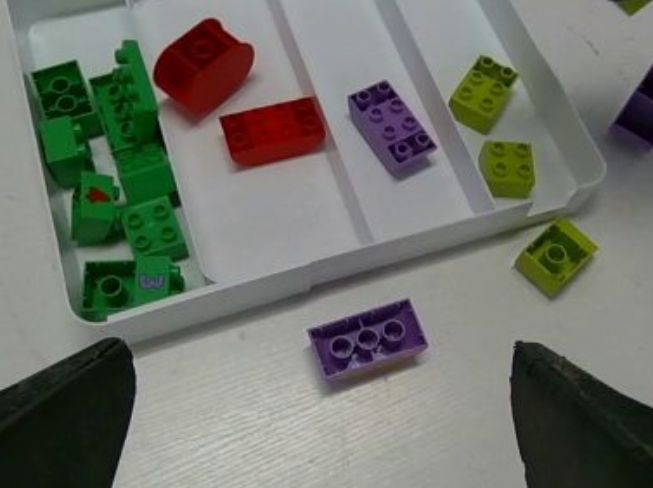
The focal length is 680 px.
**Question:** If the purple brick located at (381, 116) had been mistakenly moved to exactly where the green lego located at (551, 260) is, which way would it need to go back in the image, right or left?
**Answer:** left

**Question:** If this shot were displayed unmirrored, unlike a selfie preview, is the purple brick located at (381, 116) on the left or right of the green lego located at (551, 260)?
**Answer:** left

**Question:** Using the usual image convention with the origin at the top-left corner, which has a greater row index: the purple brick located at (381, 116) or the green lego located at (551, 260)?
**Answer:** the green lego

